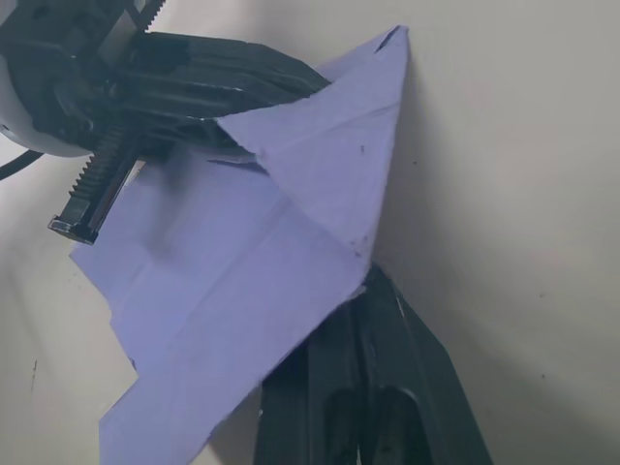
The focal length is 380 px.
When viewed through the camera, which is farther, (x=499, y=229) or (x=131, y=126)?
(x=131, y=126)

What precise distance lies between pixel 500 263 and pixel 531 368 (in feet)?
0.077

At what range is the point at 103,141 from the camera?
13.0cm

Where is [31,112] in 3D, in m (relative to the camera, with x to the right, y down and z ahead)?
(-0.092, -0.039, 0.123)

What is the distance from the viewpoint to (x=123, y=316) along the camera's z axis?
146mm

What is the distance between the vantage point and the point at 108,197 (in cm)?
12.8

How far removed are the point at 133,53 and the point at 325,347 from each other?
114 mm

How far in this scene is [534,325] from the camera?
0.081m

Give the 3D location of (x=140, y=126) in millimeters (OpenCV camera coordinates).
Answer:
(-58, -36, 129)

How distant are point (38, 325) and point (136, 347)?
0.360ft

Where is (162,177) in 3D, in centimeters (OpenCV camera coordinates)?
(-6.2, -2.2, 15.9)

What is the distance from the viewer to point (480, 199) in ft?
0.302

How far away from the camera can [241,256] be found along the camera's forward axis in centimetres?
11.4

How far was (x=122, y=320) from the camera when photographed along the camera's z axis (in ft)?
0.477

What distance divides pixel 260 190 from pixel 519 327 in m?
0.081

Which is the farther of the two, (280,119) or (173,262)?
(173,262)

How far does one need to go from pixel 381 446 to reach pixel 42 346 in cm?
20.2

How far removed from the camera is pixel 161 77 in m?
0.117

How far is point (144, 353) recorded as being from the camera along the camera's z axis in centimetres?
13.0

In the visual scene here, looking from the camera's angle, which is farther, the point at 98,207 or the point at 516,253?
the point at 98,207

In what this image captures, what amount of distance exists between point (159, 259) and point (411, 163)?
0.099 meters
